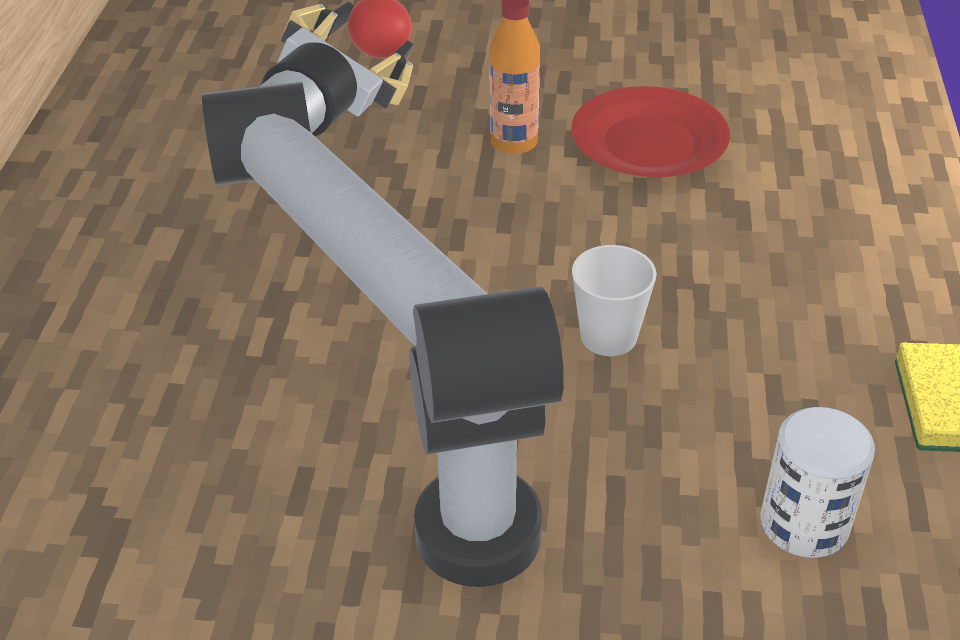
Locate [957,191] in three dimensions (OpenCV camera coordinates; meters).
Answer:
(0.529, -0.142, 1.388)

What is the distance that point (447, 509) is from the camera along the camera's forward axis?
0.998m

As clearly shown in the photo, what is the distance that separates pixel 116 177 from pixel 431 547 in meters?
0.659

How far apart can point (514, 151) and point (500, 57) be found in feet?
0.402

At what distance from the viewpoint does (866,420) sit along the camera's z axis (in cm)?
114.3

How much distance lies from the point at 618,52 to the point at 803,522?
79.2cm

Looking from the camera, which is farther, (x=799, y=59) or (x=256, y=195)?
(x=799, y=59)

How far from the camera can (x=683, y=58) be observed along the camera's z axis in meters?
1.595

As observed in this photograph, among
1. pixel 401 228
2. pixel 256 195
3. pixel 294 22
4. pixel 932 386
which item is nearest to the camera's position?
pixel 401 228

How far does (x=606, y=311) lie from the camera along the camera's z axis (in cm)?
115.5

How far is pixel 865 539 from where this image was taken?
3.434 ft

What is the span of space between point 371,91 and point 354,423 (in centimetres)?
31.6

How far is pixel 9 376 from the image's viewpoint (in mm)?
1196

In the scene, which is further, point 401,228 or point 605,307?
point 605,307

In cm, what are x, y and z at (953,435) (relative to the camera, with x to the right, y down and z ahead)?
(41.5, 10.1, 109.9)

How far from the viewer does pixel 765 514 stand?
3.413 ft

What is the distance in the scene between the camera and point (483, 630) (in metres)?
0.987
